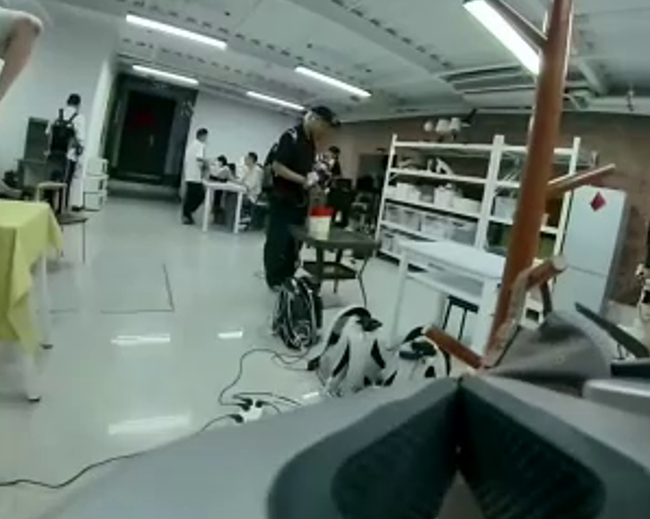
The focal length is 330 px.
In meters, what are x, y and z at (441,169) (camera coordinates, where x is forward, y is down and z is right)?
(3.890, -1.157, 1.433)

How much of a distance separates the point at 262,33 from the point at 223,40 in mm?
489

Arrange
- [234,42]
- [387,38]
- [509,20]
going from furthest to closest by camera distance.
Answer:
[234,42], [387,38], [509,20]

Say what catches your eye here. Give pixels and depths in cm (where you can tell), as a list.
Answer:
- yellow-green desk [20,264]
- wooden coat rack [557,101]: 25.3 cm
- grey cap [557,349]

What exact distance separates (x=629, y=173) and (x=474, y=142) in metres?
2.030

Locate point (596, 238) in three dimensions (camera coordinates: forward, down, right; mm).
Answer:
(2200, -127, 2326)

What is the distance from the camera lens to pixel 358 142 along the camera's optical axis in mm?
5495

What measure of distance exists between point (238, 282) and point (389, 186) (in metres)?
2.515

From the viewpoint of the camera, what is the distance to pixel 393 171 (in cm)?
449.8

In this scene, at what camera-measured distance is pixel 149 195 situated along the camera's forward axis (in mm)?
5667

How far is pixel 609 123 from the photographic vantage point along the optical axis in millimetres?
2346

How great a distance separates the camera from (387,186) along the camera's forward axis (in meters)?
4.615

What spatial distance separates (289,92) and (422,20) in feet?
9.878

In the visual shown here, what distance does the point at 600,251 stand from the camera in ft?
7.131

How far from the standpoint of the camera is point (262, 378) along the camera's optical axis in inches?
72.90

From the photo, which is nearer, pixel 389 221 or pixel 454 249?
pixel 454 249

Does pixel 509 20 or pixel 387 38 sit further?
pixel 387 38

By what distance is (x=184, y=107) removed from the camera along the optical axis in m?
5.315
